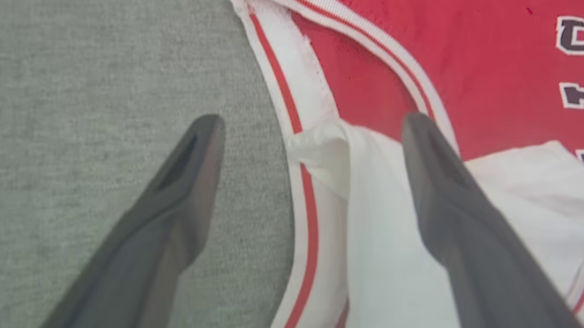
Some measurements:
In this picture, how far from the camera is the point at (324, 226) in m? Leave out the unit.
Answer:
0.161
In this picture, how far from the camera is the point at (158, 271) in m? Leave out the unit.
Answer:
0.076
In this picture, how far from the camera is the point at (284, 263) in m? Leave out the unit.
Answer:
0.166
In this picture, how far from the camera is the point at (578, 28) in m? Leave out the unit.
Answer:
0.219
